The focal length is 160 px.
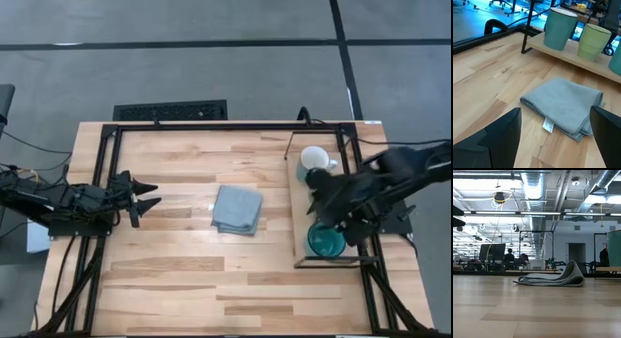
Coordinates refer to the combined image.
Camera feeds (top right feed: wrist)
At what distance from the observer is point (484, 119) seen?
0.300m

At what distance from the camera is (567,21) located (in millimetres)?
509

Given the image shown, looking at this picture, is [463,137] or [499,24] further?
[499,24]

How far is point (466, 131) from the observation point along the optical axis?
0.889ft

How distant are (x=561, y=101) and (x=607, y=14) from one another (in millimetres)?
456

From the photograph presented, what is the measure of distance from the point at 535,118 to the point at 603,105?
0.604 ft

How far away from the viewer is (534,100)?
355 millimetres

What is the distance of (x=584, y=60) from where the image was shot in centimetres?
55.3

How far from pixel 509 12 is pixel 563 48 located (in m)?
4.446

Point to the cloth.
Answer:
(564, 106)

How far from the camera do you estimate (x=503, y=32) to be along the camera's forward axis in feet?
2.221

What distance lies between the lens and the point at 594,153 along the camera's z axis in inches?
11.68

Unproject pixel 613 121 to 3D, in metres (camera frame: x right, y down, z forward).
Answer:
(0.038, 0.018, 0.080)

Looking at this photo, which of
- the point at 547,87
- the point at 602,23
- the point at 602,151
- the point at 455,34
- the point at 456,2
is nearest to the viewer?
the point at 602,151

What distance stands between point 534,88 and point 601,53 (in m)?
0.388

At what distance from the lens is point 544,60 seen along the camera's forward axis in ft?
1.916

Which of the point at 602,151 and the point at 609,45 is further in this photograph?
the point at 609,45

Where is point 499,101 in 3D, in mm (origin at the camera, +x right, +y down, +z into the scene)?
(-79, 38, 351)
